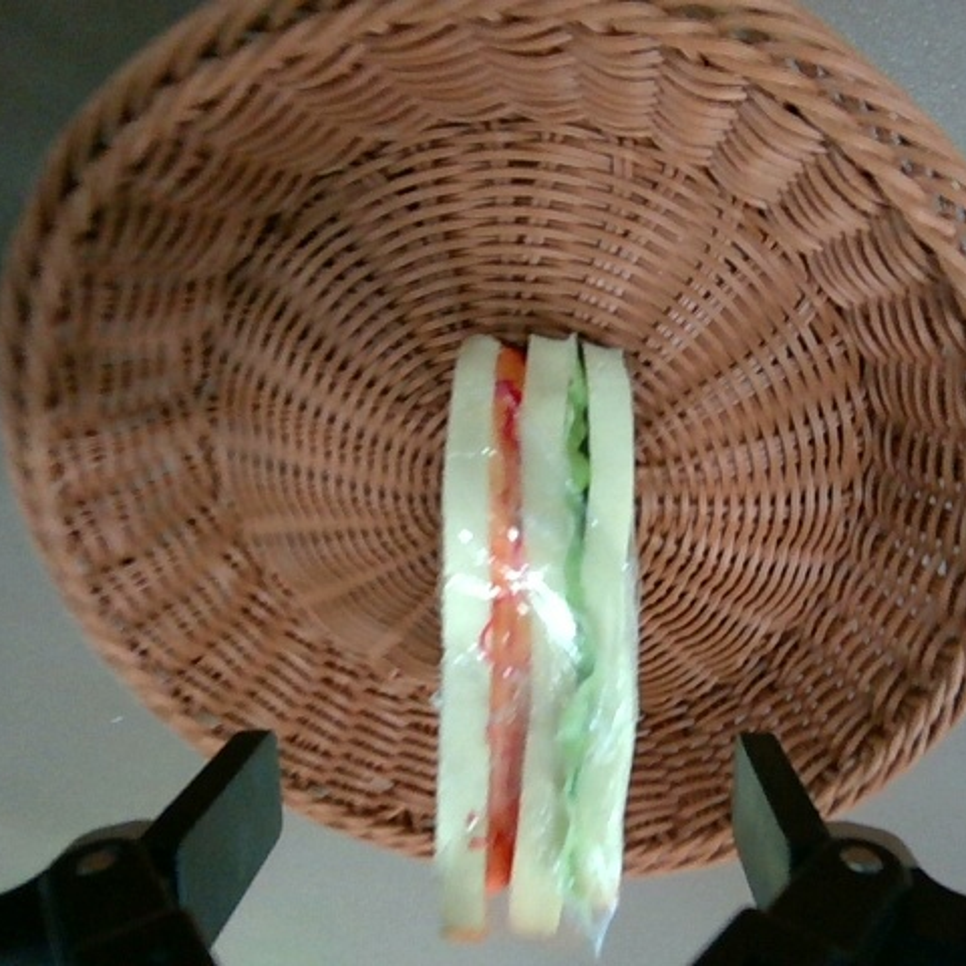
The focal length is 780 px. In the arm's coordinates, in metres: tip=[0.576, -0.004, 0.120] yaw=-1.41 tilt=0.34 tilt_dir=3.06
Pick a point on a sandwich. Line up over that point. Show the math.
Sandwich: at (530, 645)
Going straight down, the gripper lands at: (532, 639)
Gap right in the image ≈ -0.001 m
Gap up in the image ≈ -0.003 m
Image right, in the arm's axes = (cos(yaw), sin(yaw)) = (cos(-1.41), sin(-1.41)) = (0.160, -0.987)
Image up, in the arm's axes = (-sin(yaw), cos(yaw)) = (0.987, 0.160)
Move = gap right * image right + gap up * image up = -0.001 * (0.160, -0.987) + (-0.003) * (0.987, 0.160) = (-0.003, 0.001) m
Target = tip + move = (0.576, -0.004) + (-0.003, 0.001) = (0.573, -0.003) m
Distance to move = sqrt((-0.003)^2 + 0.001^2) = 0.003 m
Lined up already (within 0.02 m)? 0.003 < 0.02, so yes
